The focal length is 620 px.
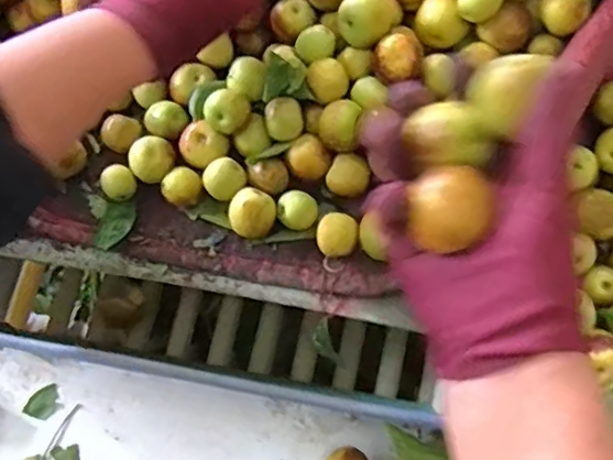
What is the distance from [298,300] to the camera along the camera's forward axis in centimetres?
46.5

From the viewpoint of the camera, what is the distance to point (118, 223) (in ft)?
1.56

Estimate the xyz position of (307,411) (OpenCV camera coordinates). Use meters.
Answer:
(0.001, 0.130, 0.440)

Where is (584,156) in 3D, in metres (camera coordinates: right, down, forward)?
(0.192, -0.050, 0.428)

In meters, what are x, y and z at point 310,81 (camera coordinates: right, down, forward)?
(0.003, -0.108, 0.454)

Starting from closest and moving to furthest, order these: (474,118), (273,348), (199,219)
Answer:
(474,118) → (199,219) → (273,348)

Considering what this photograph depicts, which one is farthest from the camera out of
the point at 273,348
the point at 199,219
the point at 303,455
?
the point at 273,348

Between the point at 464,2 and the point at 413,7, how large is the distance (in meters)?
0.05

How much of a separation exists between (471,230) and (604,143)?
0.733 feet

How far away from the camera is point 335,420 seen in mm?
436

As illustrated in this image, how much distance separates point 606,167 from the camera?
44.2cm

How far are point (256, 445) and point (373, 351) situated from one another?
0.16 metres

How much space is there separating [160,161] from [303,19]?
0.15 metres

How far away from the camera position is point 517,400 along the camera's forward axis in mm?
260

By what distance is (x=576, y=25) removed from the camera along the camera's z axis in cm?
43.5

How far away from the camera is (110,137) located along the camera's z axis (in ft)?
1.58

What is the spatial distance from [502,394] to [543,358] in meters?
0.02

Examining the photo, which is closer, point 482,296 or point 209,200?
point 482,296

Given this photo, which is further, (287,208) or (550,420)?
(287,208)

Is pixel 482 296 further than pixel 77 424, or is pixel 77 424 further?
pixel 77 424

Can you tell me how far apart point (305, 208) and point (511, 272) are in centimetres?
21.5

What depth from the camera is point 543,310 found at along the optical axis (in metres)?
0.26

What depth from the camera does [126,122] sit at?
0.49 m
